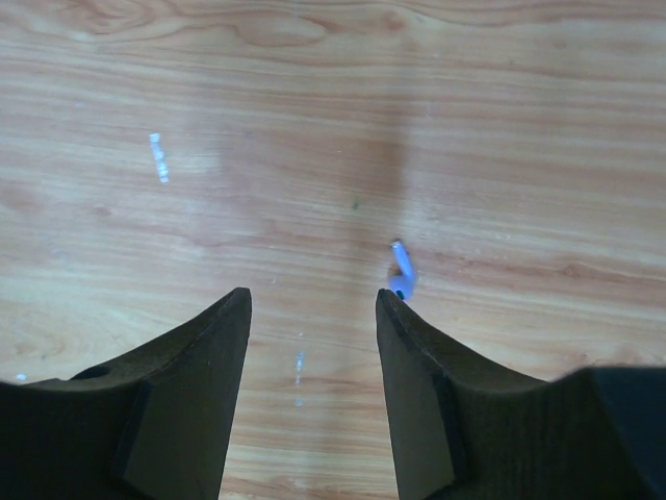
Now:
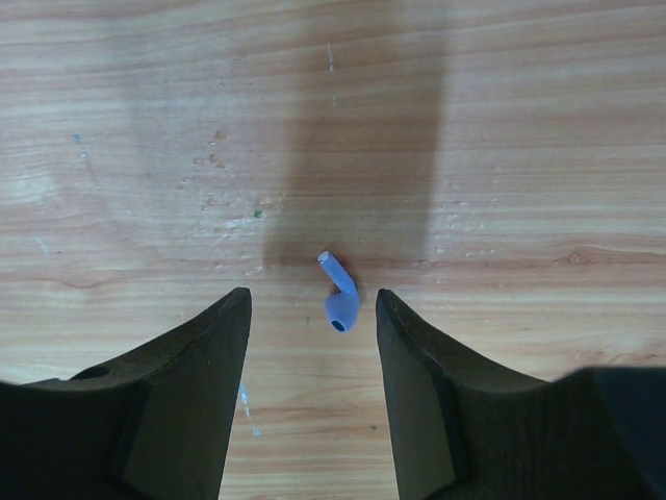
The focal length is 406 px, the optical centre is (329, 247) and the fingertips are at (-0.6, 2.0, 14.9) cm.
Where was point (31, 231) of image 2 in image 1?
[186, 195]
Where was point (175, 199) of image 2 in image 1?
[300, 186]
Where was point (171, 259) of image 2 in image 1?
[282, 232]
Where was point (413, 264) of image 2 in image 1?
[456, 260]
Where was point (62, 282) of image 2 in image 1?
[192, 239]
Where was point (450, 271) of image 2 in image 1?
[481, 269]
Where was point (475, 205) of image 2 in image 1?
[505, 221]
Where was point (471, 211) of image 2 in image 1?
[502, 225]
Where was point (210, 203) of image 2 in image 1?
[323, 193]
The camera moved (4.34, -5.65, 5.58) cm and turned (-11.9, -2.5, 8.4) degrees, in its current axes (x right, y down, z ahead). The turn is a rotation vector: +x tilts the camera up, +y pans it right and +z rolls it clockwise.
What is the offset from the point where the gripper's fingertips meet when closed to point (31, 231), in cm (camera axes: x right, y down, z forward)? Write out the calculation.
Match in image 1: (186, 195)
Lens distortion: small
With the camera's turn undone = (186, 195) rotated by (11.9, 2.5, -8.4) degrees = (187, 129)
Disparity in x = 187 − 31 = 156 px
Pixels from centre = 187 − 329 = -142 px
Depth = (focal length × move right − pixels from centre × move ahead) ÷ disparity = (406 × 4.34 − (-142) × 5.58) ÷ 156 = (1762.04 − (-792.36)) ÷ 156 = 2554.4 ÷ 156 = 16.4 cm
Right of the camera = (x − centre x) × depth ÷ focal length = (31 − 329) × 16.4 ÷ 406 = -12.0 cm
Down from the camera = (y − centre y) × depth ÷ focal length = (231 − 247) × 16.4 ÷ 406 = -0.6 cm
From the fingertips = (right, down, depth) − fingertips = (-12.0, -0.6, 16.4) − (-0.6, 2.0, 14.9) = (-11.4, -2.6, 1.5) cm
Is that point where the fingertips would close? no
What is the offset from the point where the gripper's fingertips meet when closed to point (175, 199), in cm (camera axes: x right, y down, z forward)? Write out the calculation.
Match in image 1: (300, 186)
Lens distortion: small
With the camera's turn undone = (300, 186) rotated by (11.9, 2.5, -8.4) degrees = (301, 100)
Disparity in x = 301 − 175 = 126 px
Pixels from centre = 301 − 329 = -28 px
Depth = (focal length × move right − pixels from centre × move ahead) ÷ disparity = (406 × 4.34 − (-28) × 5.58) ÷ 126 = (1762.04 − (-156.24)) ÷ 126 = 1918.28 ÷ 126 = 15.2 cm
Right of the camera = (x − centre x) × depth ÷ focal length = (175 − 329) × 15.2 ÷ 406 = -5.8 cm
Down from the camera = (y − centre y) × depth ÷ focal length = (199 − 247) × 15.2 ÷ 406 = -1.8 cm
From the fingertips = (right, down, depth) − fingertips = (-5.8, -1.8, 15.2) − (-0.6, 2.0, 14.9) = (-5.2, -3.8, 0.3) cm
Is that point where the fingertips would close? no
